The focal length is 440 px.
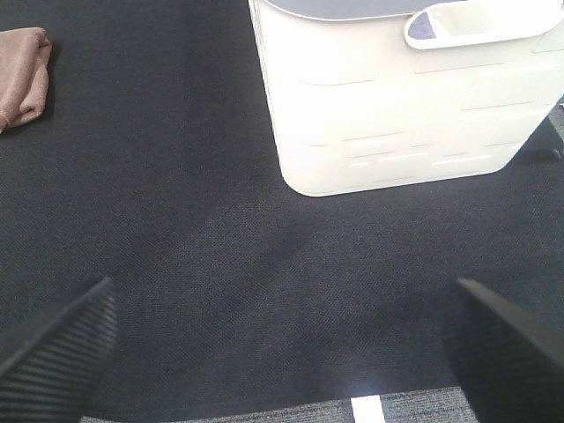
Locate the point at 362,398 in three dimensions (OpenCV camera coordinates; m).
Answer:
(0.056, 0.142, 0.311)

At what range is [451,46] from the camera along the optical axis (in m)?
0.25

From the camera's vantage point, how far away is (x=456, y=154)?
1.207 ft

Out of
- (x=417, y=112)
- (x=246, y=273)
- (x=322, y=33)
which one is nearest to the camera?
(x=322, y=33)

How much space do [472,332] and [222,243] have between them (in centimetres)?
29.7

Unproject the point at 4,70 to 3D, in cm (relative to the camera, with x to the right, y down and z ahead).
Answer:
(-29.2, -13.3, 46.9)

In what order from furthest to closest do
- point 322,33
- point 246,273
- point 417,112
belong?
1. point 246,273
2. point 417,112
3. point 322,33

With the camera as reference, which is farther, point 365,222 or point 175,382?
point 365,222

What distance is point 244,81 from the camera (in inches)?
19.34

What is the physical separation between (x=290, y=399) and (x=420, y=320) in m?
0.12

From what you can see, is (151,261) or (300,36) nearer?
(300,36)

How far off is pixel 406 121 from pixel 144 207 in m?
0.24

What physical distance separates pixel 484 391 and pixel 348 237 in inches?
11.45

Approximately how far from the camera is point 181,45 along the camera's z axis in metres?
0.52

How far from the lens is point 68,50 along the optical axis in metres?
0.52

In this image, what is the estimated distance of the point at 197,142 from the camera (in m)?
0.44

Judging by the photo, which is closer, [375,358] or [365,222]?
[375,358]

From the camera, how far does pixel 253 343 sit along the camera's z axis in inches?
13.04

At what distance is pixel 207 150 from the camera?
0.43 m

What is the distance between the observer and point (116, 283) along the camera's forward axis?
1.169 feet

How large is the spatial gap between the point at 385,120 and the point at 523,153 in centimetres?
20.4

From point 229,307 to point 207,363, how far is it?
4.4 cm

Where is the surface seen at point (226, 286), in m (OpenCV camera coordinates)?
(-0.045, 0.073, 0.356)
